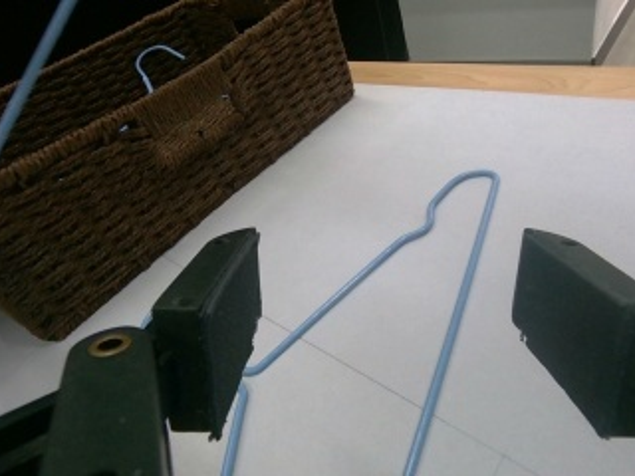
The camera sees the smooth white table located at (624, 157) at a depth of 279 millimeters.
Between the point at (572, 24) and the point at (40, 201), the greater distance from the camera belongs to the point at (572, 24).
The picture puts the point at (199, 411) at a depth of 75 millimeters.
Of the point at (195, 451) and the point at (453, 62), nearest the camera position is the point at (195, 451).
